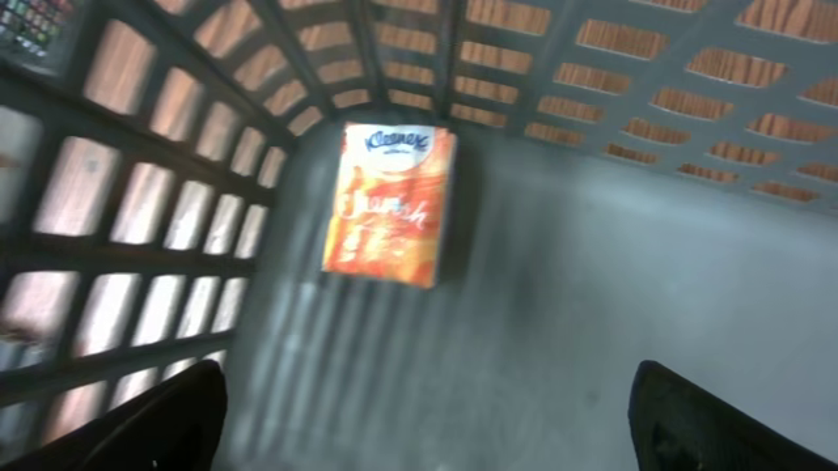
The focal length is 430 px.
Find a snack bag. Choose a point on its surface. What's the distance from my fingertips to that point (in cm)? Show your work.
Where the fingertips would meet: pixel (416, 386), depth ≈ 9.5 cm
Snack bag: pixel (397, 157), depth ≈ 20.3 cm
Forward = object depth - fingertip depth = 20.3 - 9.5 = 10.8 cm
Right of the fingertips ≈ -1.0 cm
Down from the fingertips ≈ -7.1 cm
Straight-line distance = sqrt(forward^2 + right^2 + down^2) = sqrt(10.8^2 + (-1.0)^2 + (-7.1)^2) = 13.0 cm
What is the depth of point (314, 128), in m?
0.218
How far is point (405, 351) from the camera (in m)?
0.222
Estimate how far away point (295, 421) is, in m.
0.219
